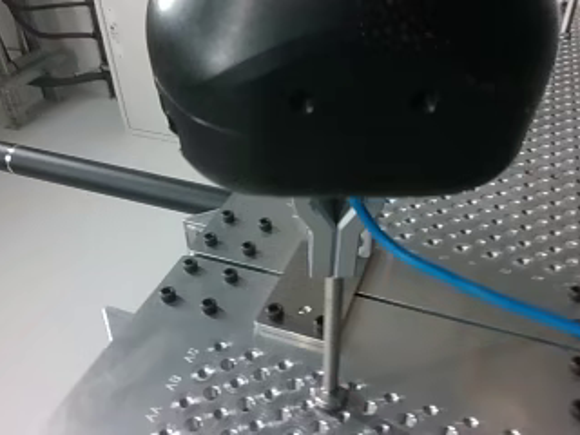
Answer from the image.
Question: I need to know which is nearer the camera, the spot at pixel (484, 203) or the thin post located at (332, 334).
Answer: The thin post located at (332, 334).

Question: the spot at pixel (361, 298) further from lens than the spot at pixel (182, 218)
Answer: No.

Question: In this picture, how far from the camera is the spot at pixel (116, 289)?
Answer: ~137.6 cm.

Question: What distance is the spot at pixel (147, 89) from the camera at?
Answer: ~183.2 cm.

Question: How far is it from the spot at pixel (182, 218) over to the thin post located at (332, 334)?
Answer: ~139.0 cm.

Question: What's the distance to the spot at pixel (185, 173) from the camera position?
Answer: ~176.0 cm.

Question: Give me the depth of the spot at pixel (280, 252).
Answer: ~38.6 cm.

